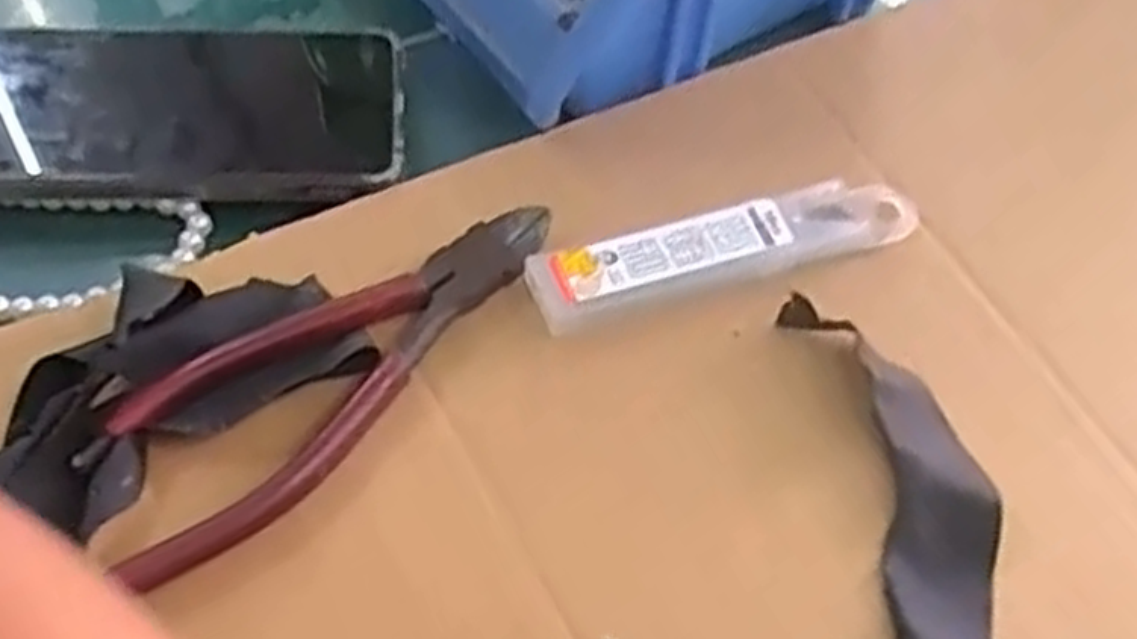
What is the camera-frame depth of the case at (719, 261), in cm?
34.4
